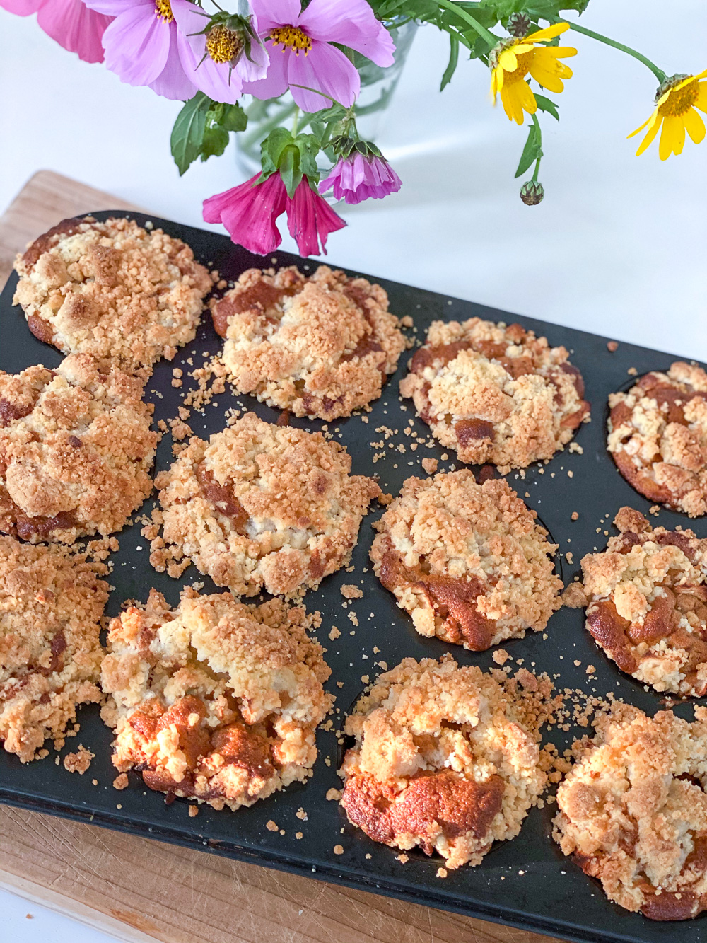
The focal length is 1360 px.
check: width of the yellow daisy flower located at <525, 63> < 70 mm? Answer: yes
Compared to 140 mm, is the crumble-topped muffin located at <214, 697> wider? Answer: no
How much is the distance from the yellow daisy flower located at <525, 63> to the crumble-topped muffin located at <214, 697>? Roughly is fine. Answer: 247 mm
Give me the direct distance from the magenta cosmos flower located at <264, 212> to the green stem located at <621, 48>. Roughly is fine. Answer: 144 mm
